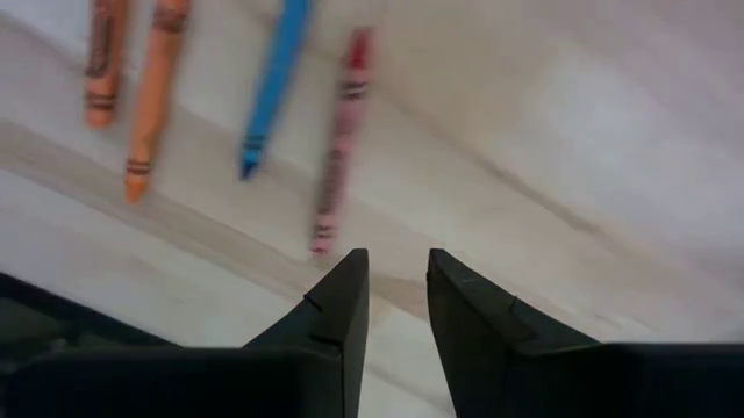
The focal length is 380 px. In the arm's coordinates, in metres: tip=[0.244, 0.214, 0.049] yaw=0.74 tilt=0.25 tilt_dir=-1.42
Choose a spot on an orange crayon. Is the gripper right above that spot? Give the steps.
Orange crayon: pixel (164, 69)
Going straight down, the gripper lands at: (414, 182)
Gap right in the image ≈ -0.091 m
Gap up in the image ≈ 0.044 m
Image right, in the arm's axes = (cos(yaw), sin(yaw)) = (cos(0.74), sin(0.74)) = (0.738, 0.674)
Image up, in the arm's axes = (-sin(yaw), cos(yaw)) = (-0.674, 0.738)
Move = gap right · image right + gap up · image up = -0.091 · (0.738, 0.674) + 0.044 · (-0.674, 0.738) = (-0.097, -0.029) m
New position = tip + move = (0.244, 0.214) + (-0.097, -0.029) = (0.147, 0.185) m
Length of the move = √((-0.097)² + (-0.029)²) = 0.101 m
Lined up (within 0.02 m)? 0.101 ≥ 0.02, so no
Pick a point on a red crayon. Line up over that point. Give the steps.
Red crayon: pixel (352, 92)
Going straight down, the gripper lands at: (414, 182)
Gap right in the image ≈ -0.023 m
Gap up in the image ≈ 0.037 m
Image right, in the arm's axes = (cos(yaw), sin(yaw)) = (cos(0.74), sin(0.74)) = (0.738, 0.674)
Image up, in the arm's axes = (-sin(yaw), cos(yaw)) = (-0.674, 0.738)
Move = gap right · image right + gap up · image up = -0.023 · (0.738, 0.674) + 0.037 · (-0.674, 0.738) = (-0.042, 0.012) m
New position = tip + move = (0.244, 0.214) + (-0.042, 0.012) = (0.202, 0.226) m
Length of the move = √((-0.042)² + 0.012²) = 0.044 m
Lined up before moving (within 0.02 m)? 0.044 ≥ 0.02, so no
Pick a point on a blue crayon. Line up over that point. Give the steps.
Blue crayon: pixel (295, 17)
Going straight down, the gripper lands at: (414, 182)
Gap right in the image ≈ -0.042 m
Gap up in the image ≈ 0.060 m
Image right, in the arm's axes = (cos(yaw), sin(yaw)) = (cos(0.74), sin(0.74)) = (0.738, 0.674)
Image up, in the arm's axes = (-sin(yaw), cos(yaw)) = (-0.674, 0.738)
Move = gap right · image right + gap up · image up = -0.042 · (0.738, 0.674) + 0.060 · (-0.674, 0.738) = (-0.071, 0.016) m
New position = tip + move = (0.244, 0.214) + (-0.071, 0.016) = (0.173, 0.230) m
Length of the move = √((-0.071)² + 0.016²) = 0.073 m
Lined up before moving (within 0.02 m)? 0.073 ≥ 0.02, so no
